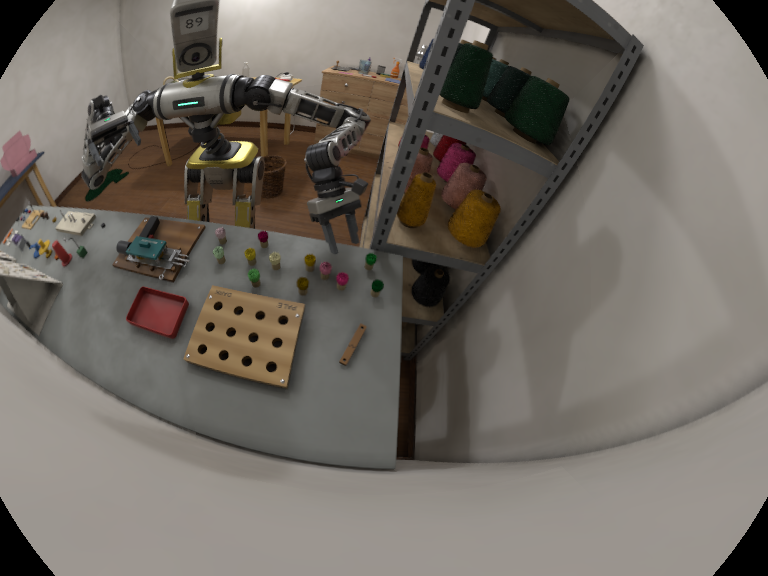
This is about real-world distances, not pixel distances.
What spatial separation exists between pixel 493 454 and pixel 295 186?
2260 millimetres

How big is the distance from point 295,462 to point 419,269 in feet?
2.963

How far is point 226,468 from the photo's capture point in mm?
166

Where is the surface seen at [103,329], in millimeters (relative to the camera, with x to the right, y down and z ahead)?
(-704, 104, 384)

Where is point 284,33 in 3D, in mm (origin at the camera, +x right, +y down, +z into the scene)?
(-1039, -2657, 1685)

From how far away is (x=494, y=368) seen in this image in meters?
0.678

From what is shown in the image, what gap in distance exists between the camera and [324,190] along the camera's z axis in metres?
0.514

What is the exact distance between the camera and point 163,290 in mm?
496

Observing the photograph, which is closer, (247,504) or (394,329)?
(247,504)

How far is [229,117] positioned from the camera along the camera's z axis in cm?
64.9

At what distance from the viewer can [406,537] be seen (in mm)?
78

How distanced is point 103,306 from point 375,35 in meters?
2.988

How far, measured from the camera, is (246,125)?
257.7 centimetres

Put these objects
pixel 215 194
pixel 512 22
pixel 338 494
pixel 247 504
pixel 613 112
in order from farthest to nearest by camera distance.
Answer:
1. pixel 215 194
2. pixel 512 22
3. pixel 613 112
4. pixel 338 494
5. pixel 247 504

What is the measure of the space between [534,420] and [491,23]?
5.279ft

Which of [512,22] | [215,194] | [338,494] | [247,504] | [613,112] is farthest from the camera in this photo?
[215,194]

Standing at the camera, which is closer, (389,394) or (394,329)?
(389,394)

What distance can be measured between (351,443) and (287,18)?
3.374 meters

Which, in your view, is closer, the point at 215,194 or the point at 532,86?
the point at 532,86

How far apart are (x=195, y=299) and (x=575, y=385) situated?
2.743ft

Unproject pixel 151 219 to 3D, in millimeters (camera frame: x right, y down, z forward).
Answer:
(-693, -204, 550)

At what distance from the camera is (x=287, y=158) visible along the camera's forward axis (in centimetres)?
230.1

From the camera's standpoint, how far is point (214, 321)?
47.5cm
